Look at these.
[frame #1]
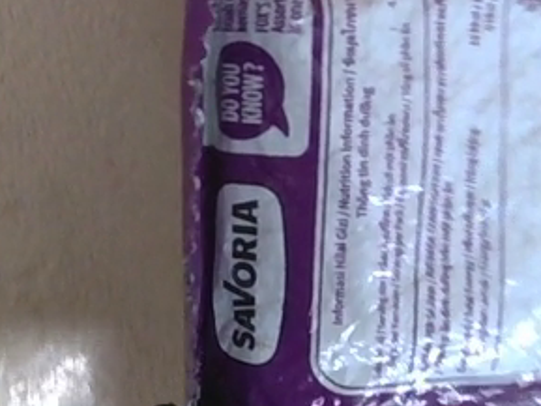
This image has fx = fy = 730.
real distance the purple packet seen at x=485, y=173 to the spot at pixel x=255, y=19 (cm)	3.2
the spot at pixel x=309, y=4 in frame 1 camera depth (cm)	8.0
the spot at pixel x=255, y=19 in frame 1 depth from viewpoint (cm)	8.0
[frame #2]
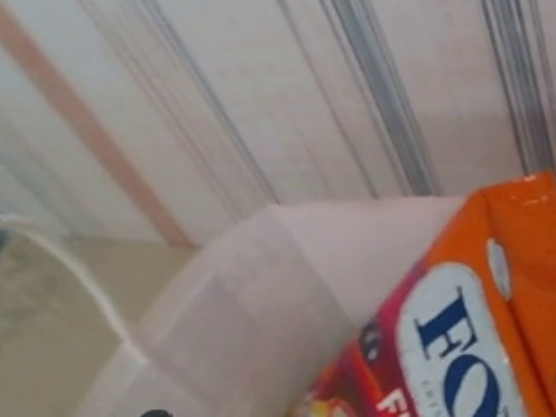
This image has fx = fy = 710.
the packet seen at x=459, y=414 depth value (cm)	19.1
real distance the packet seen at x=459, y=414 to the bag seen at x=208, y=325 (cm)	10.0
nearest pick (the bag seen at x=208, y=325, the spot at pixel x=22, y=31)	bag seen at x=208, y=325
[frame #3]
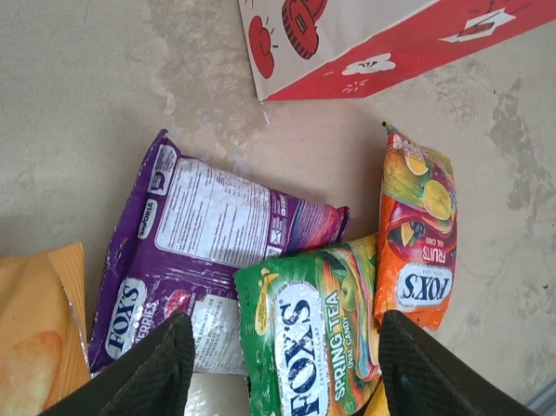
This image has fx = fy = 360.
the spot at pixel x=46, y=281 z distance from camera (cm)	15.1
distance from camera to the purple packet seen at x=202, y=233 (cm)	20.3
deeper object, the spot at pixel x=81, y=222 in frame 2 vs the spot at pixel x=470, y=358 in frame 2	spot at pixel x=81, y=222 in frame 2
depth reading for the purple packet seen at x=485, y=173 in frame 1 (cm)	8.8
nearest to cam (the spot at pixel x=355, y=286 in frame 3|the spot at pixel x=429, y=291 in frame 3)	spot at pixel x=355, y=286 in frame 3
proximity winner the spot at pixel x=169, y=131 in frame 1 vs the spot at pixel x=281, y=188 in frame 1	spot at pixel x=281, y=188 in frame 1
